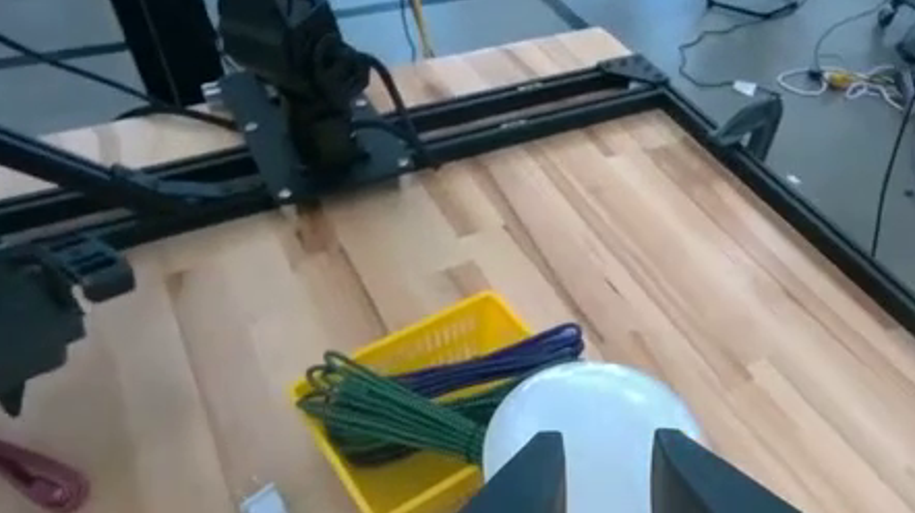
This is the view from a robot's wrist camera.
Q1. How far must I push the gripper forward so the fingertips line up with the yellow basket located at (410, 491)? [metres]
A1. 0.267 meters

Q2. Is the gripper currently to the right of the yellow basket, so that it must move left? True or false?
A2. True

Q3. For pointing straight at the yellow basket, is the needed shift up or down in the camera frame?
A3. Down

